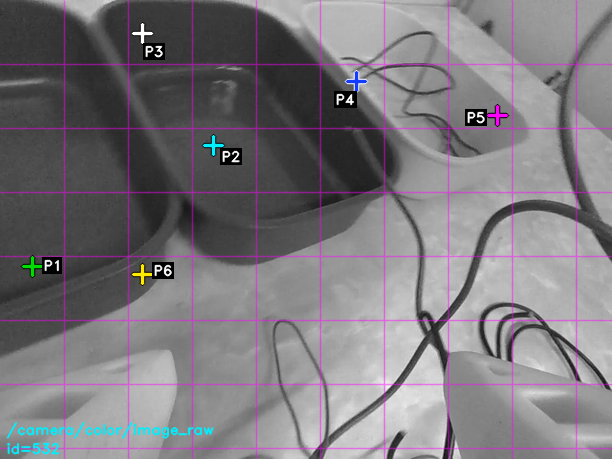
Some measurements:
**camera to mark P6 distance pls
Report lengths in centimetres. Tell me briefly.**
Mark P6 sits about 19.4 cm away.

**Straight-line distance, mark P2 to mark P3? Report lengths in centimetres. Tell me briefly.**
roughly 11.1 cm

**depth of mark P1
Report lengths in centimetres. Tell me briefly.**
Maybe 22.2 cm.

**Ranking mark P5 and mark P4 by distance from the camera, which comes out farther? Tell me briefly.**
Probably mark P5.

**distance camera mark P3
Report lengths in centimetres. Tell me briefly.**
Roughly 31.3 cm.

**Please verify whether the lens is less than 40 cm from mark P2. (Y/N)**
Y

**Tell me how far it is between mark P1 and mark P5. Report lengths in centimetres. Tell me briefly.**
Looks like 41.5 cm.

